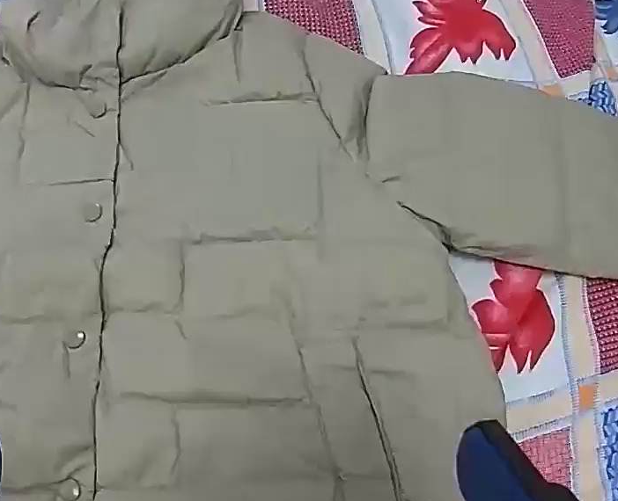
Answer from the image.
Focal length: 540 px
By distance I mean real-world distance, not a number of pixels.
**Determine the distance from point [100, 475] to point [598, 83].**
It's about 21.8 inches.

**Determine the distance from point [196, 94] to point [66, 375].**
It's about 9.8 inches.

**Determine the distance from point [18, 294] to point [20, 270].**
It's about 0.7 inches.

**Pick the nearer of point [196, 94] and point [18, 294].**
Point [18, 294] is in front.

